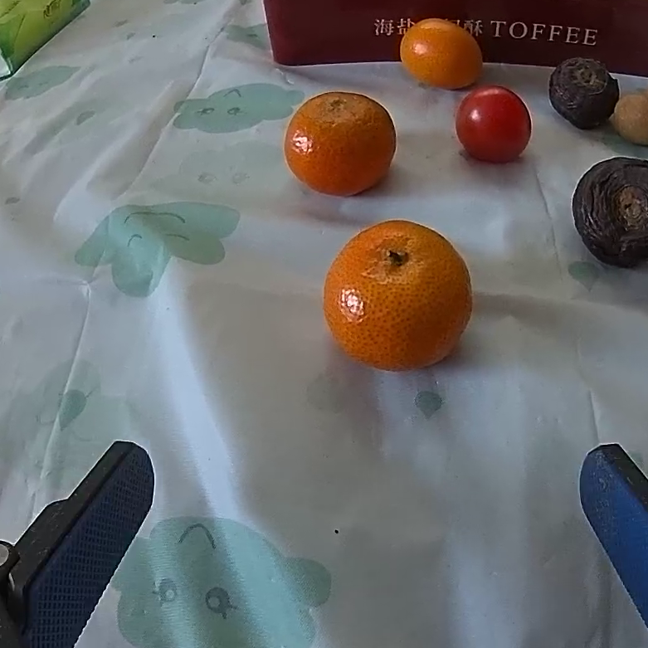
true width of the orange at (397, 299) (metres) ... 0.04
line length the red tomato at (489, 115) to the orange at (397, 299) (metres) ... 0.10
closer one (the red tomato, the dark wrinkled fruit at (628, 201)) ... dark wrinkled fruit
